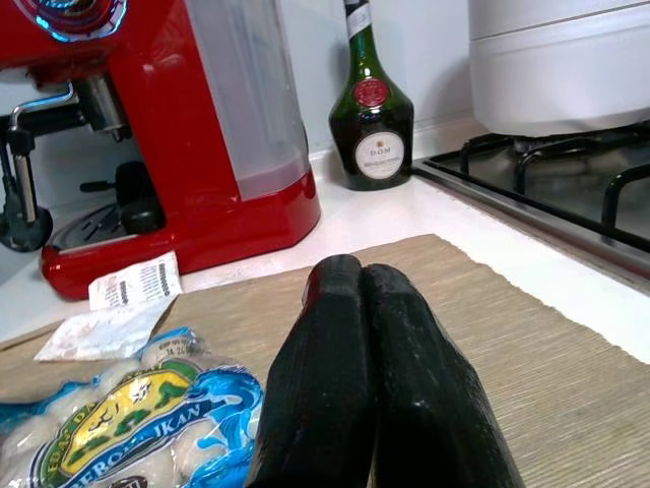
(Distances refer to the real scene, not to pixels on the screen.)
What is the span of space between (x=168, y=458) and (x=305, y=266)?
192mm

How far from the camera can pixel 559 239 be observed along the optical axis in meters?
0.290

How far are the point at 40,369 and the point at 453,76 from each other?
1.893 ft

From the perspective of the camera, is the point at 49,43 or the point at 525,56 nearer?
the point at 49,43

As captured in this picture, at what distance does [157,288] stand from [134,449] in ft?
0.624

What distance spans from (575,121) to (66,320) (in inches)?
18.24

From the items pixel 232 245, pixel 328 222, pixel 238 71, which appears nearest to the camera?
pixel 238 71

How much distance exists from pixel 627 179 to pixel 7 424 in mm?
378

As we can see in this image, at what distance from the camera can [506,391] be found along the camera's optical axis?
0.168 m

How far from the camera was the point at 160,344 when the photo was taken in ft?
0.718

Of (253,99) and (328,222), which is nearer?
(253,99)

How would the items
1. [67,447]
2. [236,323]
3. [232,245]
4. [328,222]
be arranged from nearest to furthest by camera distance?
[67,447] → [236,323] → [232,245] → [328,222]

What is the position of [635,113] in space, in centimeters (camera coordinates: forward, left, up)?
(36.1, -28.0, 11.2)

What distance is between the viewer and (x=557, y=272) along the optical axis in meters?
0.253

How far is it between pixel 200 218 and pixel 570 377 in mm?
294

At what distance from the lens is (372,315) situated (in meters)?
0.075

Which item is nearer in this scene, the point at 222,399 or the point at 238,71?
the point at 222,399

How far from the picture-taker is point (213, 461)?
153mm

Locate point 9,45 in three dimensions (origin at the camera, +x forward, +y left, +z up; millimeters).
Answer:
(288, 224, 137)

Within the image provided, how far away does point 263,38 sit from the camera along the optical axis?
13.13 inches

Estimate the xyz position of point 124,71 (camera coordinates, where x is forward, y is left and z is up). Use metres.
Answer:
(0.312, 0.154, 0.128)

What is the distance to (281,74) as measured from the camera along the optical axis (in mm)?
362

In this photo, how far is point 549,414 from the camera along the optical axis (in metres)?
0.153
